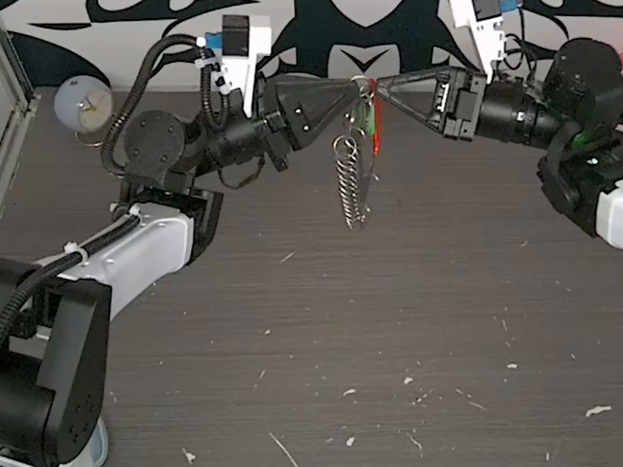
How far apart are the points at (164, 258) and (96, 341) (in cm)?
15.2
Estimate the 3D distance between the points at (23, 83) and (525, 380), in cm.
95.6
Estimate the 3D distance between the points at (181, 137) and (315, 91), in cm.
14.3
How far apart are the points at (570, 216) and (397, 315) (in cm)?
37.6
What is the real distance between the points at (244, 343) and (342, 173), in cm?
33.8
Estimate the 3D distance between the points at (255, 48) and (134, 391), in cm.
49.5
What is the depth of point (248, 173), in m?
0.779
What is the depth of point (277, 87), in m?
0.700
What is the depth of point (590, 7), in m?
1.173
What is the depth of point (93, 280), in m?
0.529
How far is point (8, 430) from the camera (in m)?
0.488
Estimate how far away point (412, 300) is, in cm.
99.2
